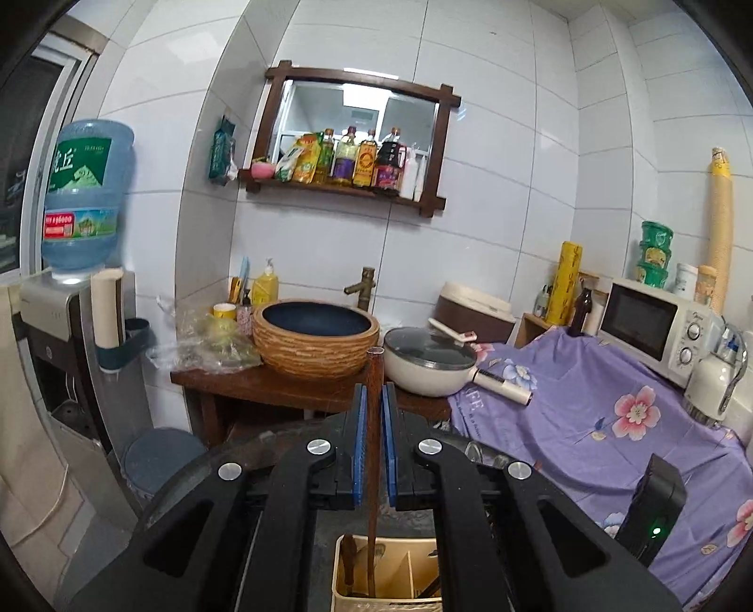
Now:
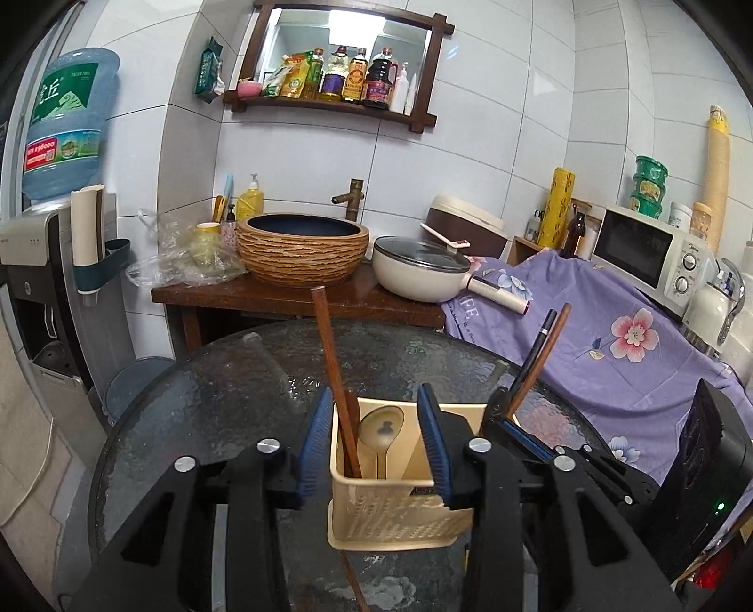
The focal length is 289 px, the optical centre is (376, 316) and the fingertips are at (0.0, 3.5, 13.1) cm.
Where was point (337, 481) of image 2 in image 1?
[337, 597]
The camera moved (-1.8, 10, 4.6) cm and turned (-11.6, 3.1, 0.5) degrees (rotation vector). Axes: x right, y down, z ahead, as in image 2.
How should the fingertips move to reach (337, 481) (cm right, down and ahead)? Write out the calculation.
Match in image 1: (337, 597)
Lens distortion: too large to triangulate
Estimated depth ≈ 14.4 cm
Right of the camera ≈ -2.2 cm
Down from the camera ≈ 9.4 cm
From the fingertips = (right, down, depth) - fingertips = (-2.2, 9.4, 14.4) - (0.0, 3.5, 13.1) = (-2.2, 5.9, 1.3) cm
Between the fingers? no
